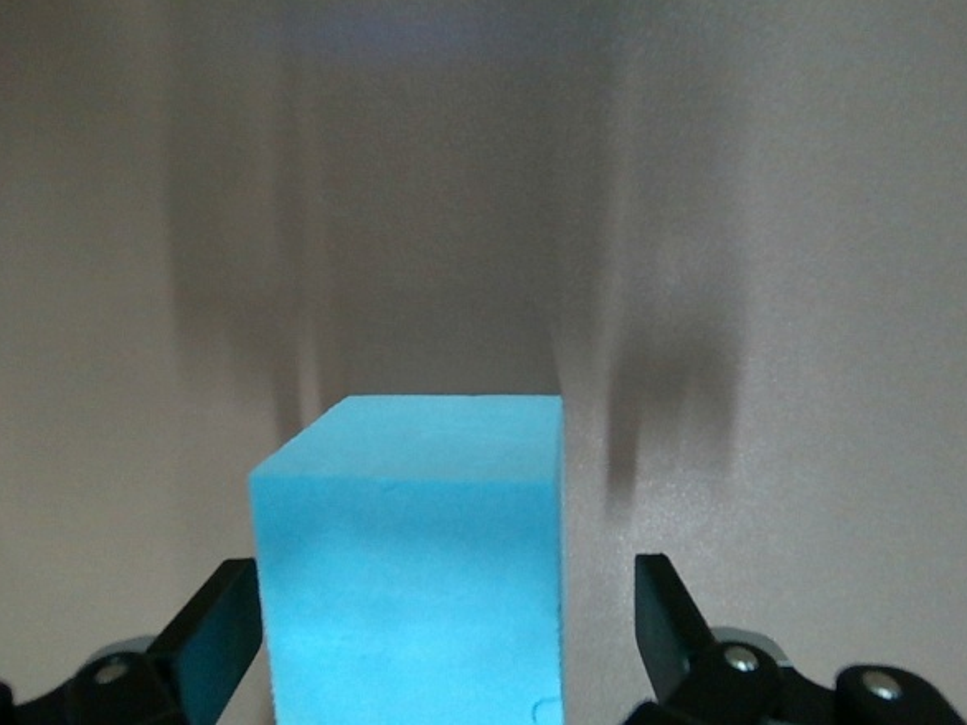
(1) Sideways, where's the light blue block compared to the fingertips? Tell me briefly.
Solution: Should be 5 millimeters to the left.
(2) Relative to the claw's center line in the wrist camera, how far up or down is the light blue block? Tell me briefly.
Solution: Estimate: 30 millimeters up.
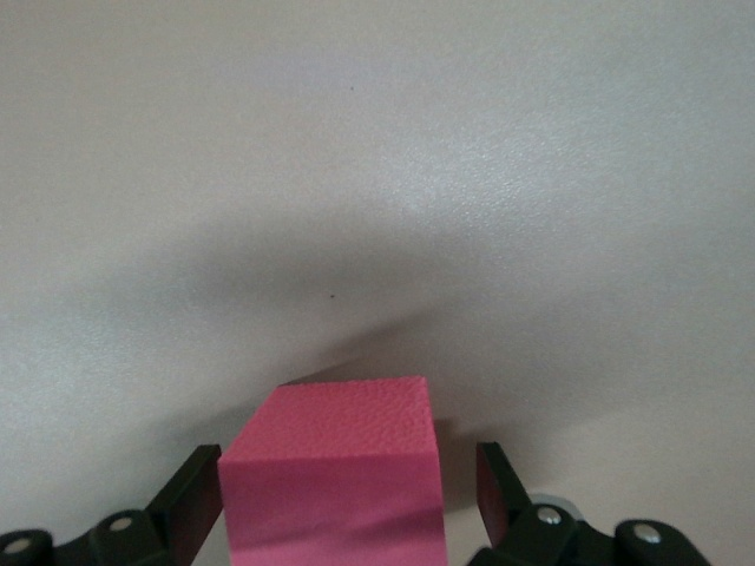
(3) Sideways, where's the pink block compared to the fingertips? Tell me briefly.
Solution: Should be 2 millimeters to the left.
